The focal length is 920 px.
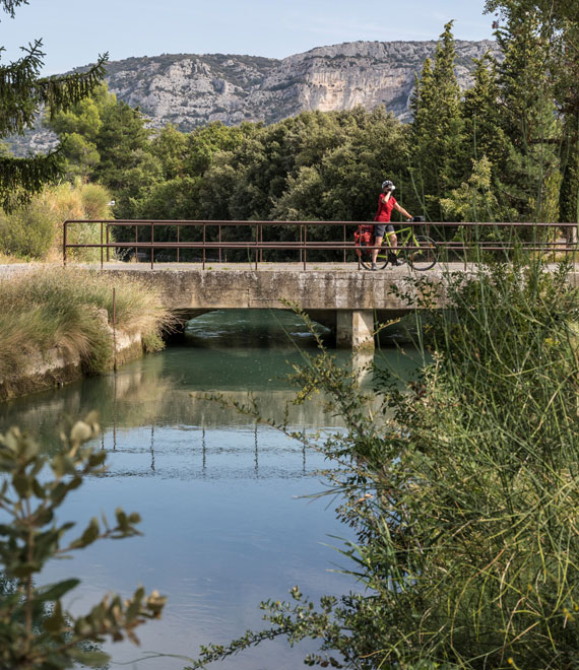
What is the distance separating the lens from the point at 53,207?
21656mm

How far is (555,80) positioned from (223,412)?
8166 millimetres

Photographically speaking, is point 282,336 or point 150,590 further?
point 282,336

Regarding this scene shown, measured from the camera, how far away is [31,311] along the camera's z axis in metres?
11.8

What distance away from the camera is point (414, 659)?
3.02 metres

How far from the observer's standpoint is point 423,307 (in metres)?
5.00

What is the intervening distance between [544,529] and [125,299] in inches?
476

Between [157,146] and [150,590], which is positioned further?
[157,146]

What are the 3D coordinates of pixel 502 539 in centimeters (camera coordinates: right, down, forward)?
(68, 66, 294)

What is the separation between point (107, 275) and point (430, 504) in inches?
512

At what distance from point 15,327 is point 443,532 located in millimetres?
8817

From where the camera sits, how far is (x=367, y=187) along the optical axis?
106ft

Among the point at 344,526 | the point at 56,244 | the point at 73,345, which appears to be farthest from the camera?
the point at 56,244

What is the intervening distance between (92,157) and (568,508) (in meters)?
57.9

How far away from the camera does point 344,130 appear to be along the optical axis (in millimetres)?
35719

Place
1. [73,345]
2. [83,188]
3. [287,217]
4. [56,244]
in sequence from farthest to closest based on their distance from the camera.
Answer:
1. [287,217]
2. [83,188]
3. [56,244]
4. [73,345]

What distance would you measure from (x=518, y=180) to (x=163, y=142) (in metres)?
41.7

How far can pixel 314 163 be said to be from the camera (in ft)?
121

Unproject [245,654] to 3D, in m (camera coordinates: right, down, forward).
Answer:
(-0.20, 1.45, 4.15)

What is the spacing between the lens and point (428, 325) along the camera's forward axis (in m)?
4.59

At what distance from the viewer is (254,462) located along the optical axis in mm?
8062

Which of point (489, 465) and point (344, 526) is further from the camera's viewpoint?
point (344, 526)

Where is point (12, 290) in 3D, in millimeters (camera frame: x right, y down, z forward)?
(-3842, -613, 12727)
